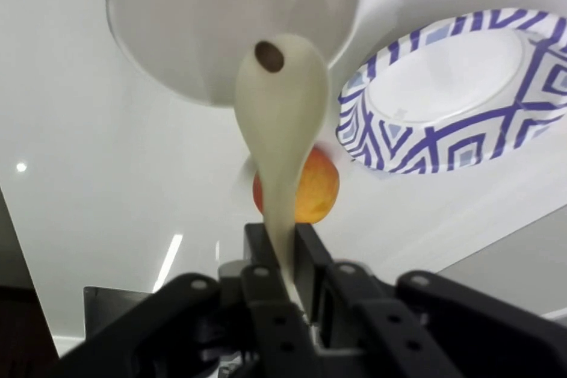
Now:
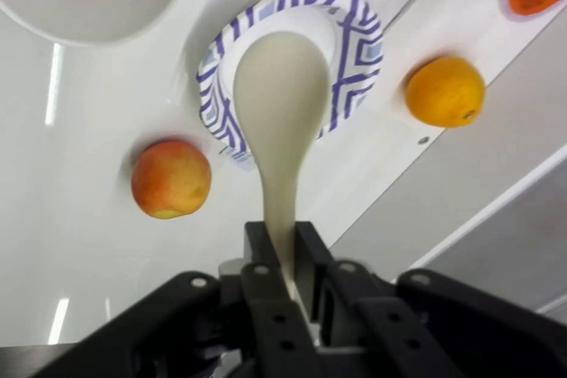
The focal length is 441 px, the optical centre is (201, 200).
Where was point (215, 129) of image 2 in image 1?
[352, 147]
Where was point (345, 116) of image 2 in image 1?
[515, 145]
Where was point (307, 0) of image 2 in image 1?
[494, 24]
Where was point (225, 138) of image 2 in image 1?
[361, 156]
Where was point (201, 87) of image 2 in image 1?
[342, 108]
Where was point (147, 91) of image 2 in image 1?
hidden
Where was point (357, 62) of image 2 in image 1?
[546, 88]
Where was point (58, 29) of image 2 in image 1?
[199, 89]
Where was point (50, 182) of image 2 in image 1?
[176, 170]
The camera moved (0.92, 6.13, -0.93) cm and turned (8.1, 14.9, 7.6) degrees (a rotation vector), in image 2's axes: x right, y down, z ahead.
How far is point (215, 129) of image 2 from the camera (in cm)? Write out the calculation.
In image 1: (352, 147)
Lens distortion: small
Without the rotation = (352, 147) rotated by (-8.1, -14.9, -7.6) degrees = (228, 200)
Parallax in y = 200 - 129 = 71 px
Pixels from centre = 200 - 200 = 0 px
Depth = (focal length * move down - pixels from centre * move ahead) / parallax = (441 * 6.13 - 0 * (-0.93)) / 71 = (2703.33 - 0) / 71 = 2703.33 / 71 = 38.1 cm
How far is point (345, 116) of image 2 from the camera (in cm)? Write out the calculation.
In image 1: (515, 145)
Lens distortion: small
Without the rotation = (515, 145) rotated by (-8.1, -14.9, -7.6) degrees = (360, 182)
Parallax in y = 182 - 116 = 66 px
Pixels from centre = 182 - 200 = -18 px
Depth = (focal length * move down - pixels from centre * move ahead) / parallax = (441 * 6.13 - (-18) * (-0.93)) / 66 = (2703.33 - 16.74) / 66 = 2686.59 / 66 = 40.7 cm
